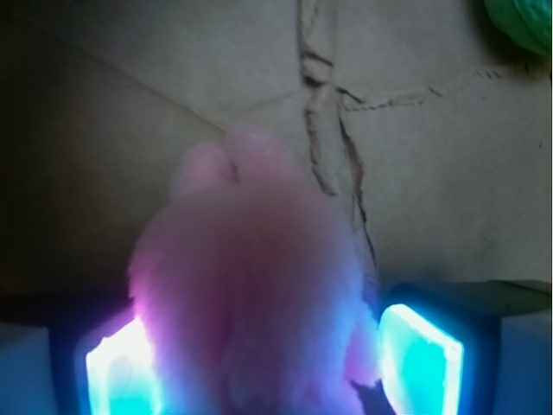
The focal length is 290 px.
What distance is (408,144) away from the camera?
8.1 centimetres

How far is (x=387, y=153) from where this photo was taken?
0.080m

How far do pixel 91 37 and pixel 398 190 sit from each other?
0.311 feet

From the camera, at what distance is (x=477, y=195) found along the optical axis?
0.276 feet

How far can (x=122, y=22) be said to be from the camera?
72 mm

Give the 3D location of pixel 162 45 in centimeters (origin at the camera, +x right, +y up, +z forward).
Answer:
(-2.6, 4.3, 7.3)

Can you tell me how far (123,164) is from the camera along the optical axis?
3.00 inches

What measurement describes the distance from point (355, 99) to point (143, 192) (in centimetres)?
6.4

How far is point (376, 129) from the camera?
79 mm

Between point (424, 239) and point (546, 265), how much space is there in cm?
5.4

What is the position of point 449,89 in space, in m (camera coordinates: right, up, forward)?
(0.055, 0.036, 0.080)

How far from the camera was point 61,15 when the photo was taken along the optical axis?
0.071 m

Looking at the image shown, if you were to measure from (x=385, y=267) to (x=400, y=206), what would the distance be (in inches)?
0.74

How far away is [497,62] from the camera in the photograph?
80mm

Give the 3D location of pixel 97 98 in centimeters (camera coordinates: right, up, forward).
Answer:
(-4.4, 3.0, 7.3)

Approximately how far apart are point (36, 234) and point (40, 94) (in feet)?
0.129

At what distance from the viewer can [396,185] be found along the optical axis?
8.1cm

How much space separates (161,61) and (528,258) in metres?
0.131
